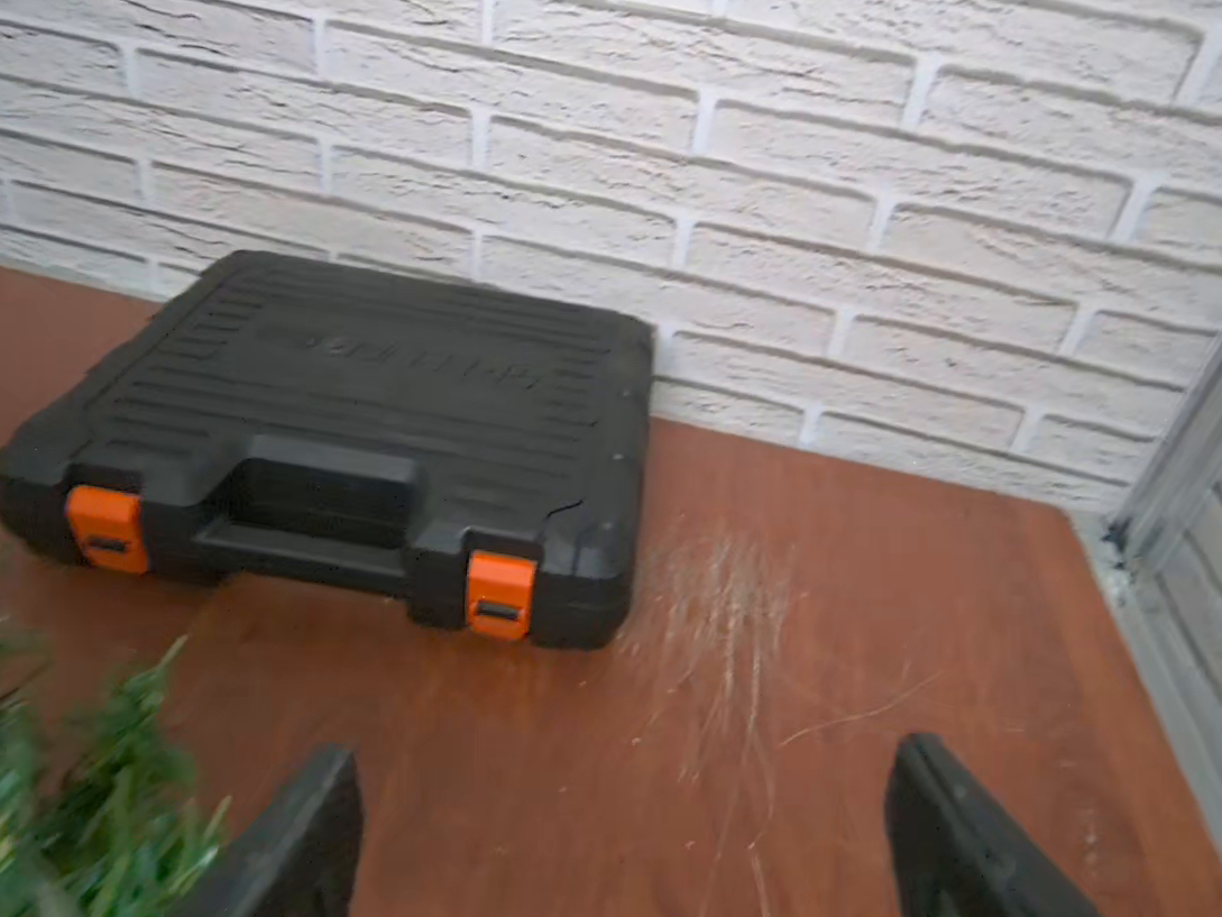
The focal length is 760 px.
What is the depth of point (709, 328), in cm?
62.9
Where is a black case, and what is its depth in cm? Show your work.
Pixel: (348, 428)
Edges: (74, 389), (640, 488)
Apparent size = √((640 − 74)² + (488 − 389)²) = 575 px
Real size ≈ 34.6 cm
Depth = focal length × real size ÷ apparent size = 760 × 34.6 ÷ 575 = 45.7 cm
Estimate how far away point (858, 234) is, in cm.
57.4
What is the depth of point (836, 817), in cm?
39.6
